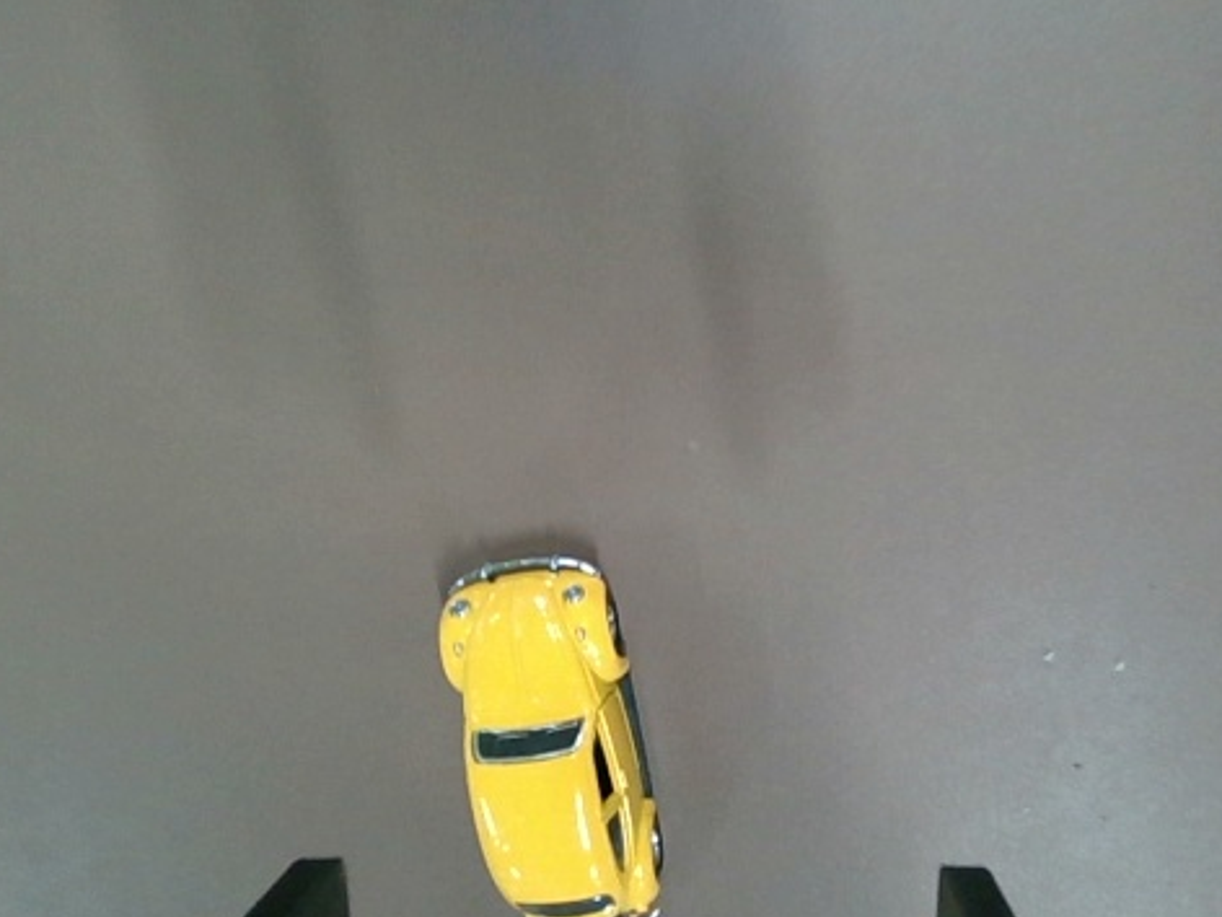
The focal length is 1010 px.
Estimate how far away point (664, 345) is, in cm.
26.0
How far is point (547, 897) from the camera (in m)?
0.26
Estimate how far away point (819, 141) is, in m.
0.24
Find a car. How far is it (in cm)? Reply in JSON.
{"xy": [532, 641], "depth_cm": 25.8}
